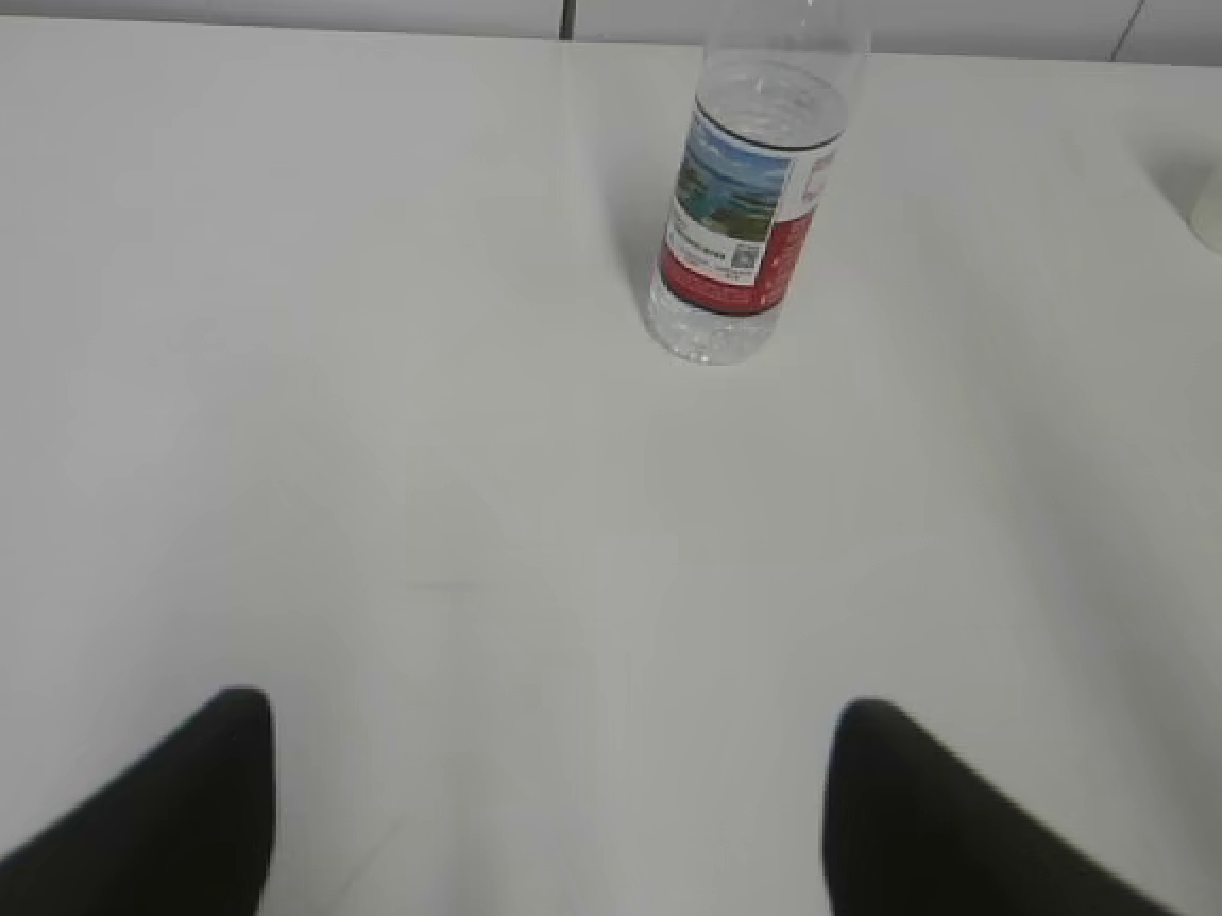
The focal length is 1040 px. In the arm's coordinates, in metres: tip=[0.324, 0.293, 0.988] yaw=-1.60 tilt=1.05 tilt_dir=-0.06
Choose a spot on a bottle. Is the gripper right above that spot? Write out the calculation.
Bottle: at (747, 194)
Where the gripper would land: below the image
Gap right in the image: about 0.082 m
Gap up in the image: about 0.298 m
Image right, in the arm's axes = (cos(yaw), sin(yaw)) = (cos(-1.60), sin(-1.60)) = (-0.029, -1.000)
Image up, in the arm's axes = (-sin(yaw), cos(yaw)) = (1.000, -0.029)
Move = gap right * image right + gap up * image up = 0.082 * (-0.029, -1.000) + 0.298 * (1.000, -0.029) = (0.296, -0.091) m
New position = tip + move = (0.324, 0.293) + (0.296, -0.091) = (0.620, 0.202) m
Length of the move = sqrt(0.296^2 + (-0.091)^2) = 0.310 m
Lined up (within 0.02 m)? 0.310 >= 0.02, so no
